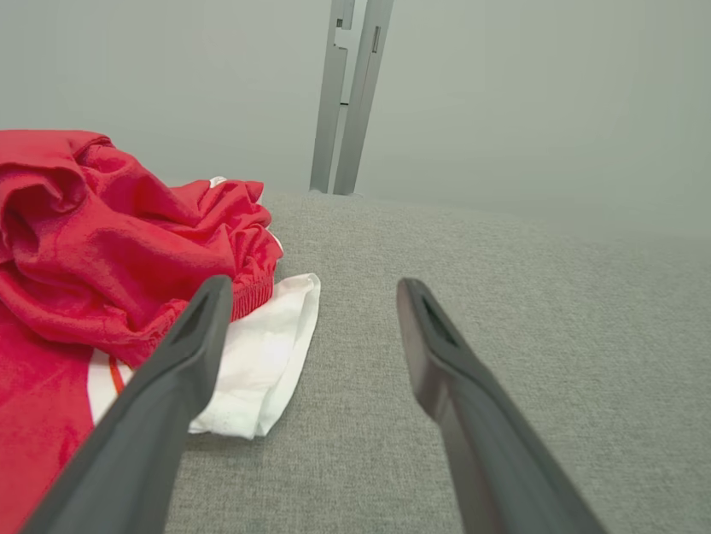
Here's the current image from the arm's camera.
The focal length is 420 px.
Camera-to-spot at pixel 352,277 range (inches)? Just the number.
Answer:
11.7
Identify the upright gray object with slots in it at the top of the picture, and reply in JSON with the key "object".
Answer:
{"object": "slotted metal post"}
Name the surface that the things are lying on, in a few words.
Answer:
A gray woven fabric surface
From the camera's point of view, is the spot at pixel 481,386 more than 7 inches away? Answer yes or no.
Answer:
No.
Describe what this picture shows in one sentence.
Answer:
Two gray gripper fingers reach over a gray fabric surface, with crumpled red and white cloth on the left and a metal post against a plain pale background.
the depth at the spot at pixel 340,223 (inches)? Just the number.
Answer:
14.4
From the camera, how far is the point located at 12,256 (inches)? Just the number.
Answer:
6.7
